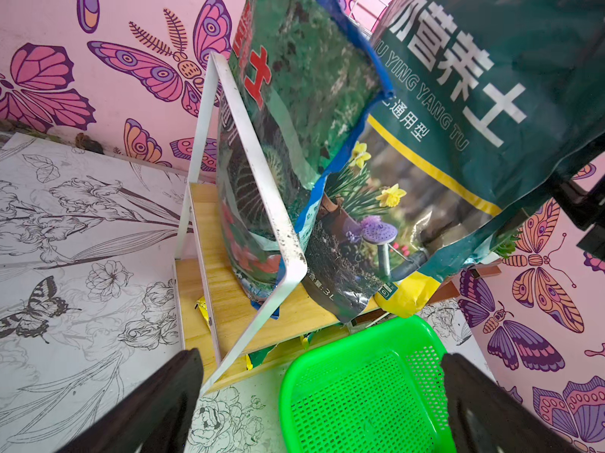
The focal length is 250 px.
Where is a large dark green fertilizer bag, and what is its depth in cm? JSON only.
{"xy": [515, 79], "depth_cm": 14.9}
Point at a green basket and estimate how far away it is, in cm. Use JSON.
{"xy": [362, 390], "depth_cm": 48.3}
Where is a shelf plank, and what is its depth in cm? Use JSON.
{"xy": [304, 316], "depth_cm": 28.4}
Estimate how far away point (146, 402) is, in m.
0.07
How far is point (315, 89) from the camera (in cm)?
12.5
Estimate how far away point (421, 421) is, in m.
0.50
